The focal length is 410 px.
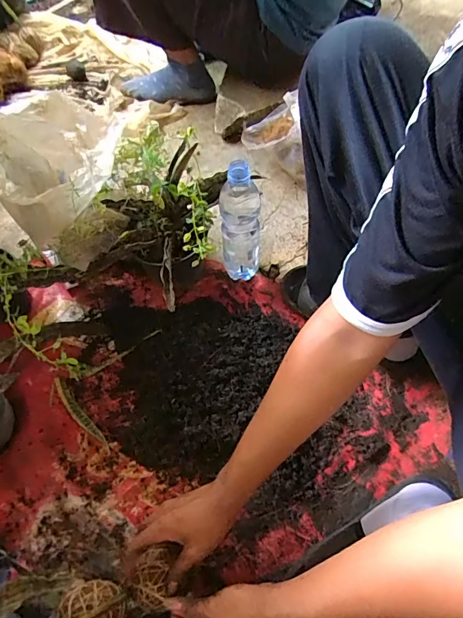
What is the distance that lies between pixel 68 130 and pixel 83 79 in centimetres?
58.7

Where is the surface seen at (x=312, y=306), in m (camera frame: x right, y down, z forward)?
(0.135, -0.004, 0.682)

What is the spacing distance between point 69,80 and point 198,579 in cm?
121.4

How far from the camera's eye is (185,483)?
0.59m

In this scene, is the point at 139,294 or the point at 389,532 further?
the point at 139,294

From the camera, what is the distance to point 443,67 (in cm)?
24.8

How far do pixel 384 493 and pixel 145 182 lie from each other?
60.4 cm

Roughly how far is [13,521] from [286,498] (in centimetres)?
38.0

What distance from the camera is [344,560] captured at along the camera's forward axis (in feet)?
1.21

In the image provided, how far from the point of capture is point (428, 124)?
0.27 meters

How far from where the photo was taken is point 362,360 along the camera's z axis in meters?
0.38

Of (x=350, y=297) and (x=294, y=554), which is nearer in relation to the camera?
(x=350, y=297)

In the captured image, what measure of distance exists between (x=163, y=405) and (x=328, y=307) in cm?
34.6

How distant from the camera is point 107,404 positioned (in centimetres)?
65.3

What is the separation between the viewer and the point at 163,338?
683 millimetres

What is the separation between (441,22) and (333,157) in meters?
1.13

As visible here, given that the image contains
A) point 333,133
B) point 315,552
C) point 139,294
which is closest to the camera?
point 333,133

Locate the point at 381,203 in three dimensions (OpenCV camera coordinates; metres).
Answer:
(0.120, -0.085, 0.325)

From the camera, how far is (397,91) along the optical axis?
39.3 centimetres

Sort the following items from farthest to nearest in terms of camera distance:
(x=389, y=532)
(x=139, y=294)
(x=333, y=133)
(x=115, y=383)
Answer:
1. (x=139, y=294)
2. (x=115, y=383)
3. (x=333, y=133)
4. (x=389, y=532)

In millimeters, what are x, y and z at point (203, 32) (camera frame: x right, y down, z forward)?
(-68, -664, 976)

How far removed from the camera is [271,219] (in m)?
0.85
